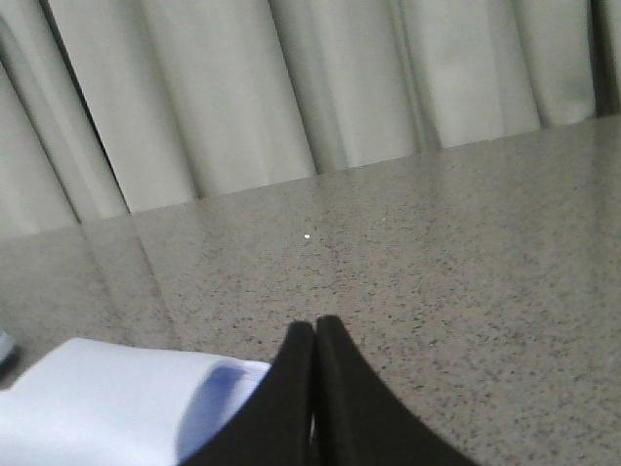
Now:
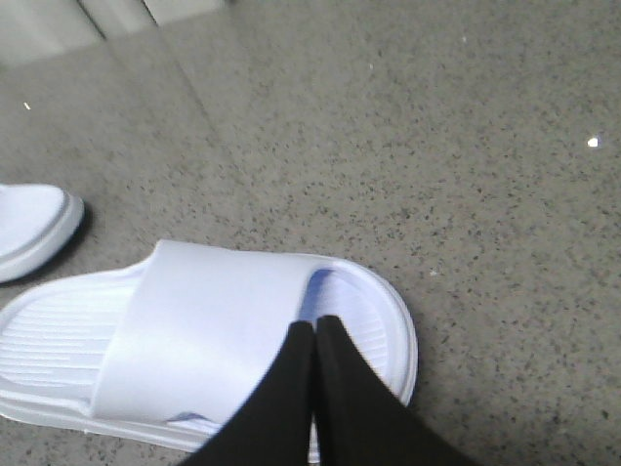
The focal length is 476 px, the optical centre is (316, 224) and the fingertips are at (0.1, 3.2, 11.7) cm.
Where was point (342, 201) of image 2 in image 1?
[267, 331]
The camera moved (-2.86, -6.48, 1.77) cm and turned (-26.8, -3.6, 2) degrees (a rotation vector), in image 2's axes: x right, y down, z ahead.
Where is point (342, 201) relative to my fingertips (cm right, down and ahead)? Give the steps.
Match in image 1: (267, 331)
Lens distortion: small
Corrected for the turn = (267, 331) rotated by (26.8, 3.6, -2) degrees = (297, 105)
Disparity in y = 105 − 201 = -96 px
Pixels from centre = 105 − 224 = -119 px
Depth = (focal length × move down − pixels from centre × move ahead) ÷ disparity = (476 × (-6.48) − (-119) × 1.77) ÷ (-96) = (-3084.48 − (-210.63)) ÷ (-96) = -2873.85 ÷ (-96) = 29.9 cm
Right of the camera = (x − centre x) × depth ÷ focal length = (342 − 316) × 29.9 ÷ 476 = 1.6 cm
Down from the camera = (y − centre y) × depth ÷ focal length = (201 − 224) × 29.9 ÷ 476 = -1.4 cm
From the fingertips = (right, down, depth) − fingertips = (1.6, -1.4, 29.9) − (0.1, 3.2, 11.7) = (1.5, -4.6, 18.2) cm
Would closing now pinch that exact spot? no
